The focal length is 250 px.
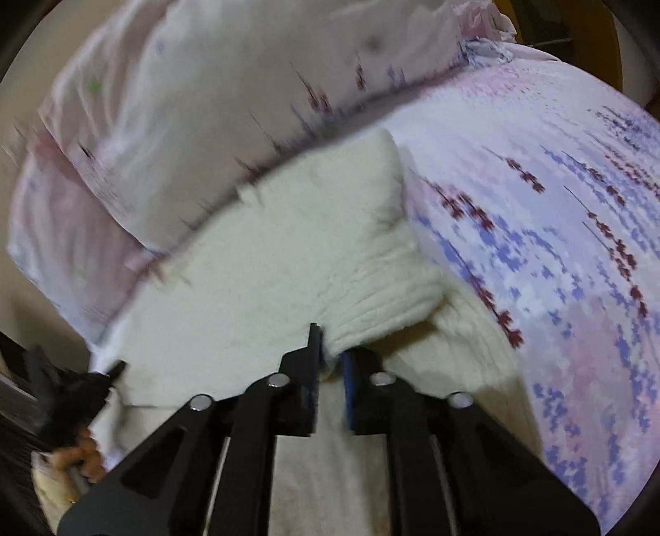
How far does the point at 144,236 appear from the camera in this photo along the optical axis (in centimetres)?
28.3

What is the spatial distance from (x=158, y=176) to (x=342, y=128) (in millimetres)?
210

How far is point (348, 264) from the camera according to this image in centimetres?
13.7

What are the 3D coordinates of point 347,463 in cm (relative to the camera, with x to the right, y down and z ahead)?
(0.8, 8.6, 8.8)

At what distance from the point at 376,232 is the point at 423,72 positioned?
0.730 ft

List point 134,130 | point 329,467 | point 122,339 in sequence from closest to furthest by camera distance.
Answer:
point 329,467 → point 134,130 → point 122,339

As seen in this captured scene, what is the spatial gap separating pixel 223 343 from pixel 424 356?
0.135m

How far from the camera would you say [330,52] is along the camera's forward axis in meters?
0.163

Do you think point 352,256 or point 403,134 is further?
point 403,134

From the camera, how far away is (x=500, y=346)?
0.284ft

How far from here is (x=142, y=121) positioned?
172 millimetres

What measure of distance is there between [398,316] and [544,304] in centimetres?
7.2

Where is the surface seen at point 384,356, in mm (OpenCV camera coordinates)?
(25, 39, 108)

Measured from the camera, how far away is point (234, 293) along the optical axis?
0.609 feet

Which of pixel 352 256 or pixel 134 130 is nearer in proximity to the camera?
pixel 352 256

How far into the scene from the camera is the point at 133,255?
335mm

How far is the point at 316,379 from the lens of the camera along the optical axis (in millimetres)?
82

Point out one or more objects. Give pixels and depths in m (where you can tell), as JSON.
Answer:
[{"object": "sweater", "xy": [289, 256], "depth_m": 0.174}, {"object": "sheet", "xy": [557, 248]}]
